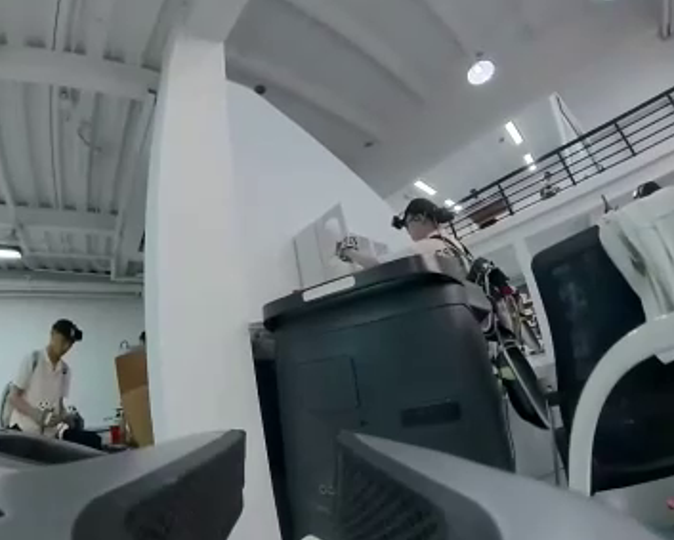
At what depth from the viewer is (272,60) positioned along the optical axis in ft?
12.950

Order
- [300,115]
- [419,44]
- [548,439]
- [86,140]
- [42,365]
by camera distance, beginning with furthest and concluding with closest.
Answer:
1. [300,115]
2. [419,44]
3. [86,140]
4. [42,365]
5. [548,439]

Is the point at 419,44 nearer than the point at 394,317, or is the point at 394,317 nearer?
the point at 394,317

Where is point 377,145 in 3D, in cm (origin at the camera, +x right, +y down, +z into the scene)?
(94.1, -280.1, 635.1)

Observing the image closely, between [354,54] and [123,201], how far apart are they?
4.204m

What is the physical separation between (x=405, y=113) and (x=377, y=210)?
132.76 inches

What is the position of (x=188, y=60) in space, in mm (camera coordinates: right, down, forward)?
(-572, -871, 941)

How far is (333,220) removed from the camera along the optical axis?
79.65 inches

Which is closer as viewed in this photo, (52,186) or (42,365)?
(42,365)

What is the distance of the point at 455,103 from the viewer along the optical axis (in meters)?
5.183

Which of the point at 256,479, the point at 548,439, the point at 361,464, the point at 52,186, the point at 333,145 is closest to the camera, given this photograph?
the point at 361,464

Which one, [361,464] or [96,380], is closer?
[361,464]

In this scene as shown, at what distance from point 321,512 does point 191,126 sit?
1.185 meters

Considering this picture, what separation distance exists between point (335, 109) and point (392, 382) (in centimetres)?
560.6

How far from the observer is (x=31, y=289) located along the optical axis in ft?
8.108

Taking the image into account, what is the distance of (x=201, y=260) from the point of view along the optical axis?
0.696 metres

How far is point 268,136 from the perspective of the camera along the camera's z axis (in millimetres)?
2633

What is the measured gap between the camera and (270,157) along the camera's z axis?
2527 mm

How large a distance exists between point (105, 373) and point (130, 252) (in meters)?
1.631

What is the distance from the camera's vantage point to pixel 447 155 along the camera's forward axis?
5.776m

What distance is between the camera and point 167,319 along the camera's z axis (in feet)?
1.900

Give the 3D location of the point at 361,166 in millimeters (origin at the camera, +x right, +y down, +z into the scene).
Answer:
(609, -2419, 6674)

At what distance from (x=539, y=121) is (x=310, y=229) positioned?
18.112 feet
